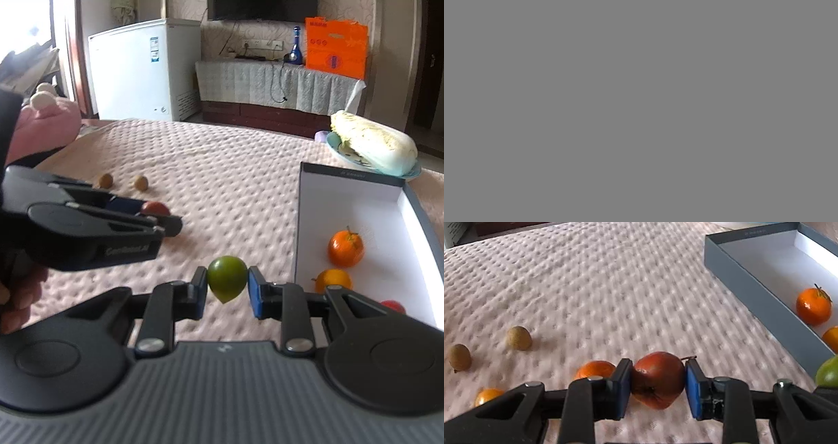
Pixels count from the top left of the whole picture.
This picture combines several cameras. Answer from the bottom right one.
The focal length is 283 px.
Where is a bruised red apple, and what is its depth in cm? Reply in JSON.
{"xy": [658, 384], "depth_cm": 13.4}
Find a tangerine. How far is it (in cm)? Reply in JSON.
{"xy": [814, 306], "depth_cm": 25.0}
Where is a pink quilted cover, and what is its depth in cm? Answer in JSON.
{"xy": [584, 274], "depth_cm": 34.8}
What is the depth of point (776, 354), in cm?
24.1
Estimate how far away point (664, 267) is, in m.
0.358
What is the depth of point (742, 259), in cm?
36.8
